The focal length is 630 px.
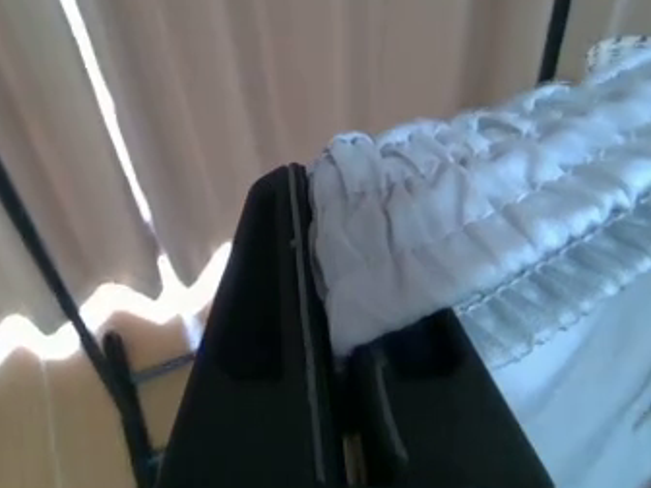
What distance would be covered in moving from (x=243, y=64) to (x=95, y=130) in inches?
9.53

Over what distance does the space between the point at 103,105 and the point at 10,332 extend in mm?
537

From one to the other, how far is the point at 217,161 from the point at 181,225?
0.469 feet

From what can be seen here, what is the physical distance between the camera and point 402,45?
1046mm

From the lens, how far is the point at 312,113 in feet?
3.502

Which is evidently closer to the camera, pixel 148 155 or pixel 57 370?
pixel 148 155

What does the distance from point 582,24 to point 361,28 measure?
1.533ft

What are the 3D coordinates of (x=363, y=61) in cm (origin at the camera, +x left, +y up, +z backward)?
(-6.0, 30.2, -103.1)

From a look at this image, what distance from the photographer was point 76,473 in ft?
3.337

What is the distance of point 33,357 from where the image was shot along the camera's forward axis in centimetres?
115.4

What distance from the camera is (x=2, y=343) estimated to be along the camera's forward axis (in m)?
1.159

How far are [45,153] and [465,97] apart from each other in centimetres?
74.8

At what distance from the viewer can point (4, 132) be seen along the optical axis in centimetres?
87.8

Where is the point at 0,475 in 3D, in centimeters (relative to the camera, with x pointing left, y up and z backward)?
(54.0, -38.5, -101.6)

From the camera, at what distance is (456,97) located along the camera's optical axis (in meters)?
1.172

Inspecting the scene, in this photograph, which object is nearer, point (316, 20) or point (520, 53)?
point (316, 20)

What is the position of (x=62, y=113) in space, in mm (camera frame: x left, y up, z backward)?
(383, 192, -880)

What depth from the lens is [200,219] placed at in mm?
1140

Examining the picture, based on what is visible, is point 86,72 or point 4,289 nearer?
point 86,72

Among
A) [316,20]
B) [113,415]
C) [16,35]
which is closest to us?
[16,35]

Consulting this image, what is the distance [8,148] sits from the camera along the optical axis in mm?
896

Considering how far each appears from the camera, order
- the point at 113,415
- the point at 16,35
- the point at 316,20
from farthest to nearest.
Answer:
1. the point at 113,415
2. the point at 316,20
3. the point at 16,35

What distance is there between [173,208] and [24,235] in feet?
1.304
